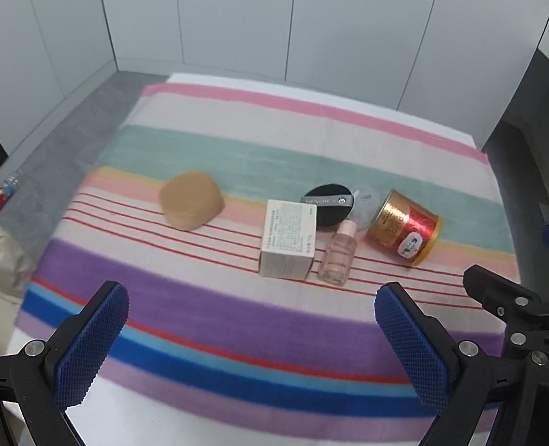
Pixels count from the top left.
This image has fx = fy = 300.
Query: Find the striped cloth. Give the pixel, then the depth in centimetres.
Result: column 254, row 337, 24 centimetres
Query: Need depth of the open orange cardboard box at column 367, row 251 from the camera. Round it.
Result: No open orange cardboard box in view, so I can't say.
